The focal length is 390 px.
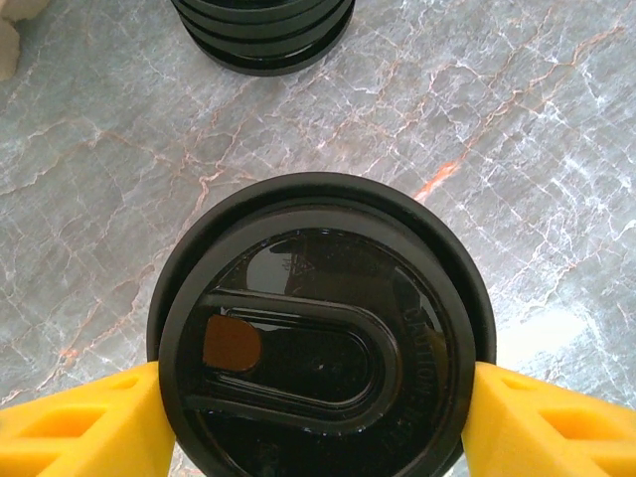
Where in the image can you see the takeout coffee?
(323, 337)

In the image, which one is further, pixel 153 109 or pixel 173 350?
pixel 153 109

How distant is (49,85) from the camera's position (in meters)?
0.218

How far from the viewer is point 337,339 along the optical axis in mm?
88

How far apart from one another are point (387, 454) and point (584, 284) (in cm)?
17.3

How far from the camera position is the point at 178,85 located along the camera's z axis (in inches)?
8.45

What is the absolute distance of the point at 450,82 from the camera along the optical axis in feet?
0.680

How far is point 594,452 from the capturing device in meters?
0.058

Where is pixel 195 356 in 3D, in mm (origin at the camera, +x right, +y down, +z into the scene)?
(-26, 26, 87)

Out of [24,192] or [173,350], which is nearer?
[173,350]

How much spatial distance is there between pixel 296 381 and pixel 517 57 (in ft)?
0.678

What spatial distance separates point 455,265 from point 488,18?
6.89 inches

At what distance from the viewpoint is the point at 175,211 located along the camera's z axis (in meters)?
0.215

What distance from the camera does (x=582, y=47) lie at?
0.668 ft

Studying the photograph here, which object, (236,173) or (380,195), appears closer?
(380,195)

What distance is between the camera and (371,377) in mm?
88

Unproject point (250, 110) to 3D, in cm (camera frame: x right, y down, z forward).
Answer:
(-3.4, -7.0, 21.3)

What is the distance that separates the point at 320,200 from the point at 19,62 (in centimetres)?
22.8
